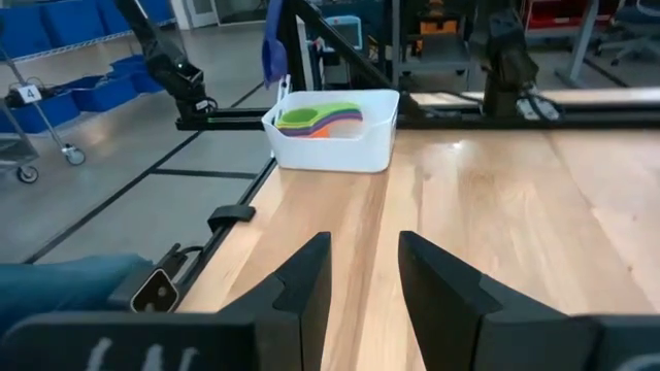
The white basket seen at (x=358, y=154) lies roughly 369 millimeters from the fingertips.
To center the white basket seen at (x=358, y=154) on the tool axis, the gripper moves 26 millimeters to the right and 66 millimeters down.
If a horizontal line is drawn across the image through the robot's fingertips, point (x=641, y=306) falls below it.
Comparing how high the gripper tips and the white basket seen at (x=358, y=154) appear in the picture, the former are lower.
